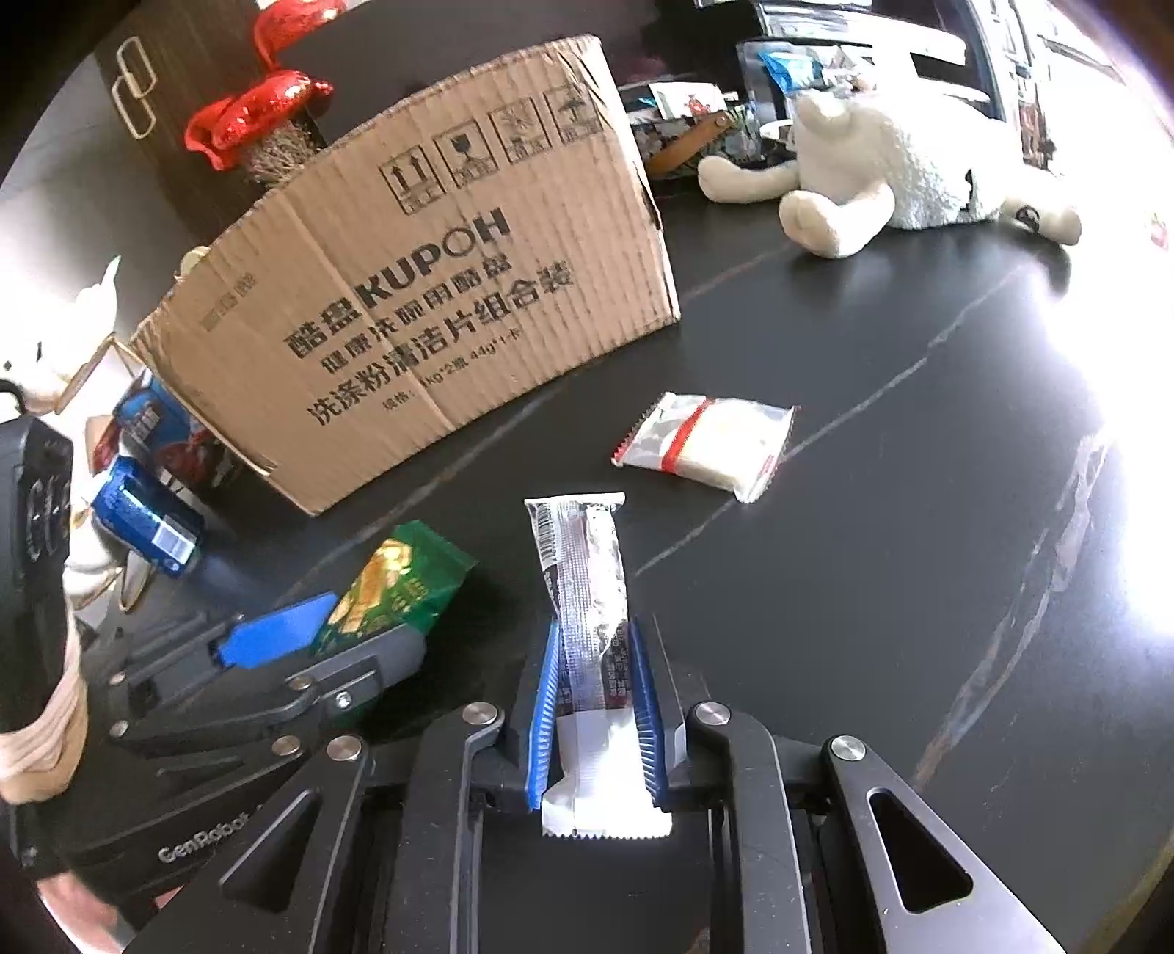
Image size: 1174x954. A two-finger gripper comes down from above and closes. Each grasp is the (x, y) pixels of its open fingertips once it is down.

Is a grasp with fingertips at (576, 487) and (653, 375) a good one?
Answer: No

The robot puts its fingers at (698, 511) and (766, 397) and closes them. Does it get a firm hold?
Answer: Yes

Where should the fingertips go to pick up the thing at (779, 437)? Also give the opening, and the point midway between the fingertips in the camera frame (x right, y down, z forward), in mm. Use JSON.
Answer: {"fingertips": [[673, 506], [739, 388]], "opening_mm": 63, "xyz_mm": [44, -24, 167]}

